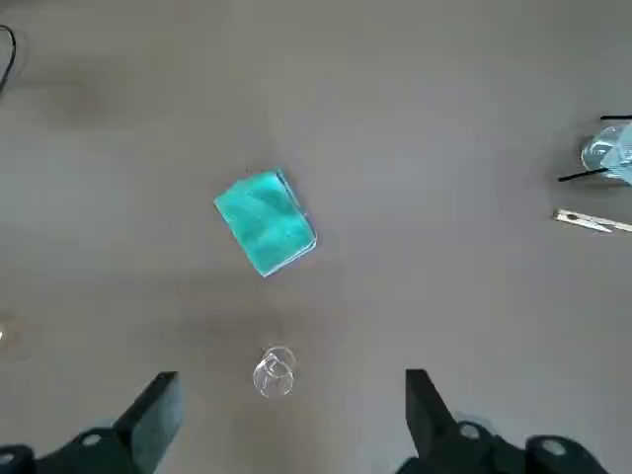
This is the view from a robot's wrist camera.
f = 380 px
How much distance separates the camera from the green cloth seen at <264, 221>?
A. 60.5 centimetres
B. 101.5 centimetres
A
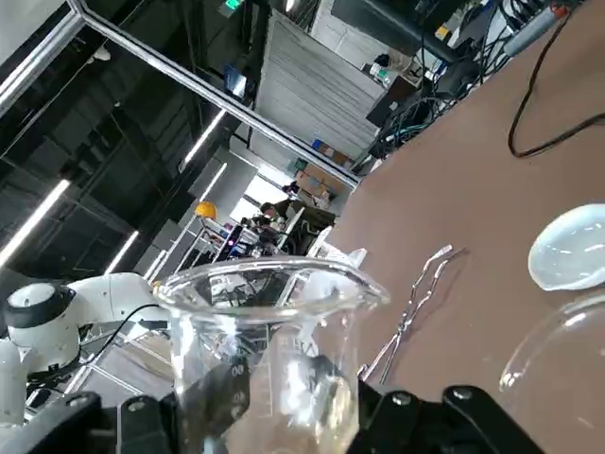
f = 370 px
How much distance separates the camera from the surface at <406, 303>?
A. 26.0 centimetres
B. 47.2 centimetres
B
